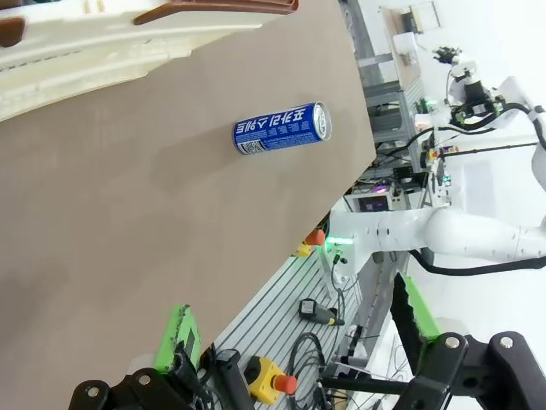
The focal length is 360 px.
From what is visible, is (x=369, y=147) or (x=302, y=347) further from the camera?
(x=369, y=147)

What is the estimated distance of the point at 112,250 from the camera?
33.8 cm

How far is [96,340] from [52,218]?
0.413 ft

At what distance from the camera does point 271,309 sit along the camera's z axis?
2.636ft

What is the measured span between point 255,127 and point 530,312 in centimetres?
331.5

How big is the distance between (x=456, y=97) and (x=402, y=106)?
1.509 metres

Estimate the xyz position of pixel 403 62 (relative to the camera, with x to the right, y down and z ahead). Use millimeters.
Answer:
(896, -981, 2257)

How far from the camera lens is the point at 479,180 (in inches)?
107.05

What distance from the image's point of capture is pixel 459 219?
80.4 centimetres

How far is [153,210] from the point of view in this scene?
38.7 centimetres

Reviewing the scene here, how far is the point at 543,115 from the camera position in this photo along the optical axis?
75.6 centimetres

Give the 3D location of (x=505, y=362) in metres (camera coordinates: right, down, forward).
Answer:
(0.065, 0.043, 0.079)

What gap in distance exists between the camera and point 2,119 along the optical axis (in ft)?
0.788

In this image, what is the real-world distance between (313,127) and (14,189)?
34.1 cm

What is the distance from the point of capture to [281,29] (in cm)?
65.0

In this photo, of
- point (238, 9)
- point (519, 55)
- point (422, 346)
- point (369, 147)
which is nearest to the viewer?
point (422, 346)

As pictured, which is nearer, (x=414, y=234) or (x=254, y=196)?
(x=254, y=196)

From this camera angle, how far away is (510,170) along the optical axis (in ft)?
9.020

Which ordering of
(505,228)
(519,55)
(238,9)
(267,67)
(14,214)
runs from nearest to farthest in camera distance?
(238,9) < (14,214) < (267,67) < (505,228) < (519,55)

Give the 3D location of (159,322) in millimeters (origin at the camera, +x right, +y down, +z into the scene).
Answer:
(-127, 131, 379)

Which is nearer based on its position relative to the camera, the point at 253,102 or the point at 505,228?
the point at 253,102

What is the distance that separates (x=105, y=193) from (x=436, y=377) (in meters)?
0.335

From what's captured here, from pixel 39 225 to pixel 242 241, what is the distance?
292 mm
